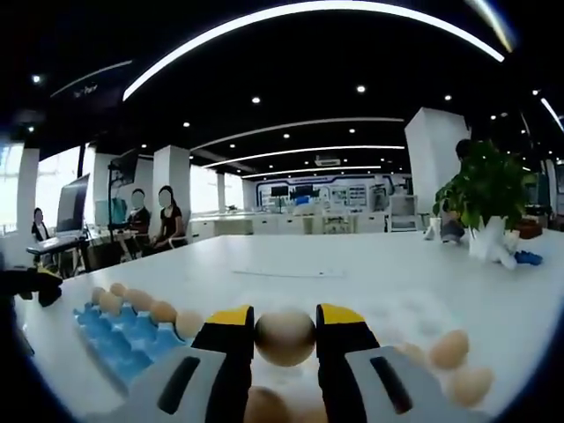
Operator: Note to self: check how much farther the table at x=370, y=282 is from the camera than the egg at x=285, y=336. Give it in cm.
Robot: 28 cm
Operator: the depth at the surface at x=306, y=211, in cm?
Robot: 306 cm
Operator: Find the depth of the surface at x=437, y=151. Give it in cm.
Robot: 224 cm
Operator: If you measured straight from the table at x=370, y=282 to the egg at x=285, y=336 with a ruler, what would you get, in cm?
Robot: 35 cm
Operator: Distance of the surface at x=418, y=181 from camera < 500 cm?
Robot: yes
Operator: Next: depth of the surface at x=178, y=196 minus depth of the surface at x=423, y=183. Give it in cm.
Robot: 146 cm
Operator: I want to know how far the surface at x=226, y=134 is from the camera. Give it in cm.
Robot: 419 cm
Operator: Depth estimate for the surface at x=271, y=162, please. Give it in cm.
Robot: 570 cm
